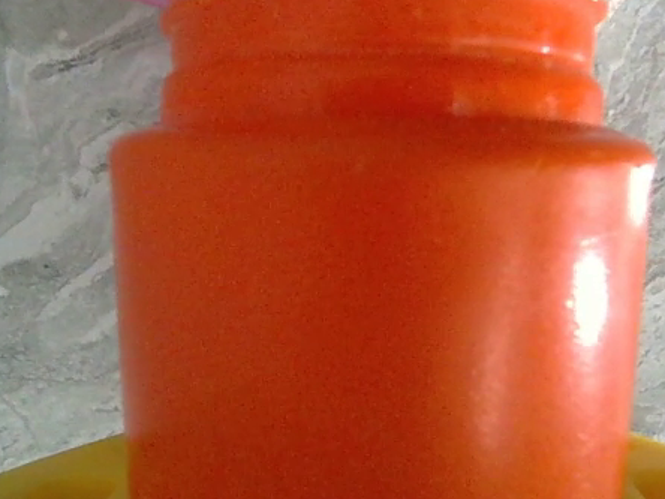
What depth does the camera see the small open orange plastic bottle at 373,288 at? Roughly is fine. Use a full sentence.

The small open orange plastic bottle at 373,288 lies at roughly 5 cm from the camera.

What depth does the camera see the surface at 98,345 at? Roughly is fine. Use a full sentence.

The surface at 98,345 lies at roughly 13 cm from the camera.

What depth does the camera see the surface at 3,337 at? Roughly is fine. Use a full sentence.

The surface at 3,337 lies at roughly 13 cm from the camera.

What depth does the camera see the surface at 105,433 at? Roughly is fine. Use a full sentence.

The surface at 105,433 lies at roughly 14 cm from the camera.

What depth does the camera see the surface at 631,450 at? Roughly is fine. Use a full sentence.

The surface at 631,450 lies at roughly 7 cm from the camera.

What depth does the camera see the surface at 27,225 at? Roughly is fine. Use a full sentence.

The surface at 27,225 lies at roughly 12 cm from the camera.

